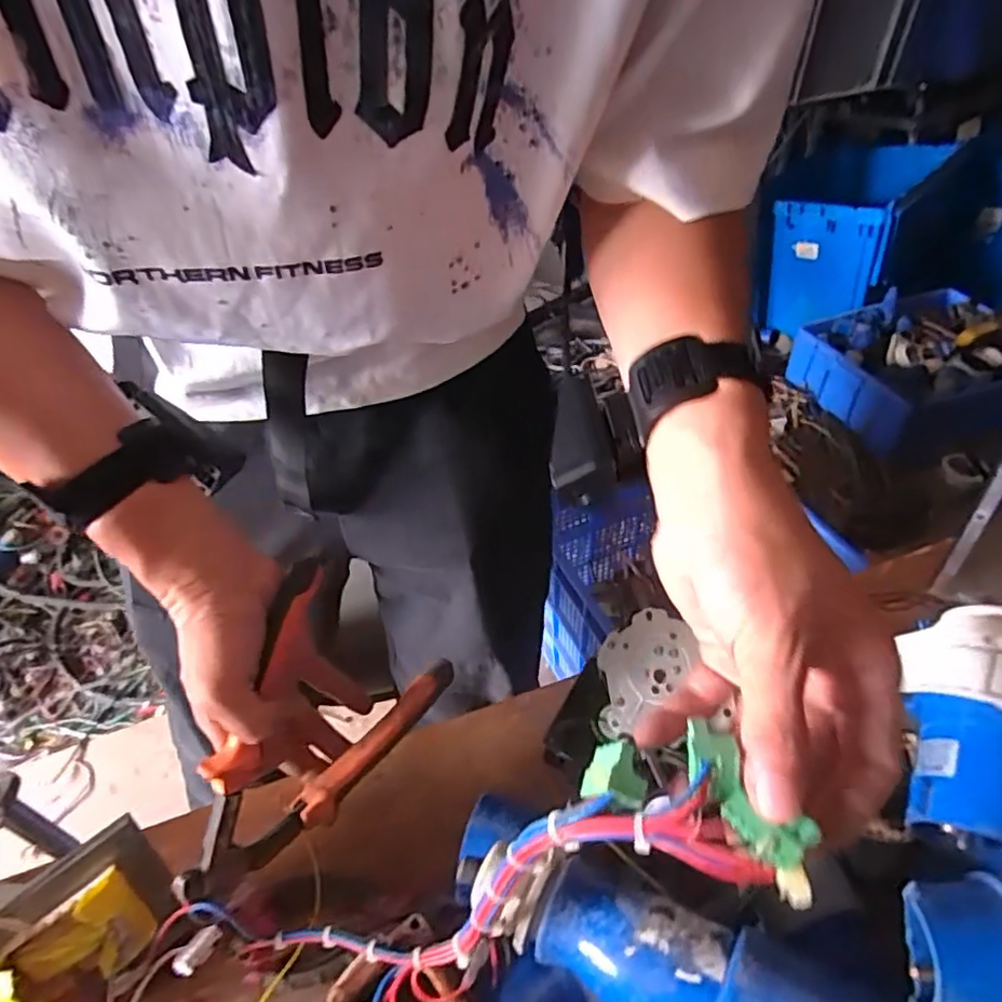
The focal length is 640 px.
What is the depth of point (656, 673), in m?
0.422
